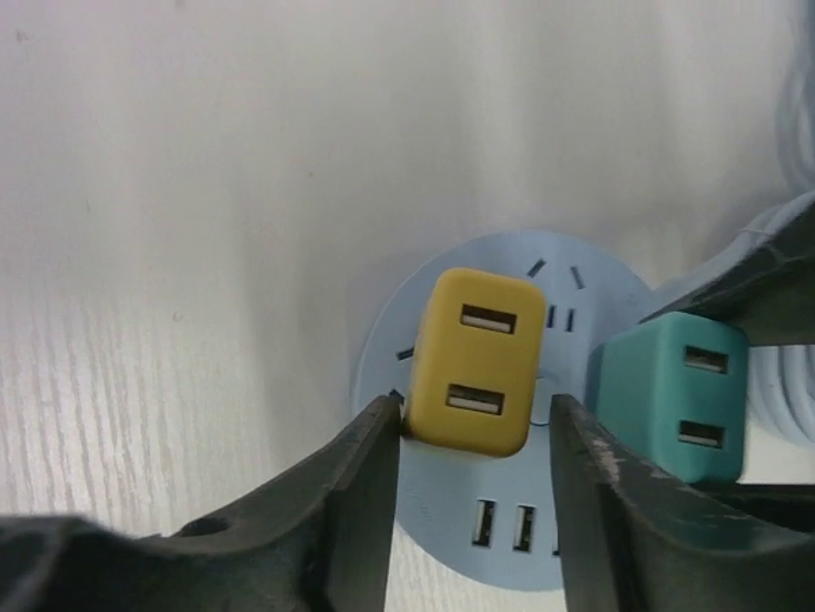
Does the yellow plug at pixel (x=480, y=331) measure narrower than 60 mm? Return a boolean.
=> true
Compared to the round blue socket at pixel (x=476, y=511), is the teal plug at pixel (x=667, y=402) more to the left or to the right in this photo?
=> right
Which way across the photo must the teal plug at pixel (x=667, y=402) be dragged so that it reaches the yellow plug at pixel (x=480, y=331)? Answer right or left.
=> left
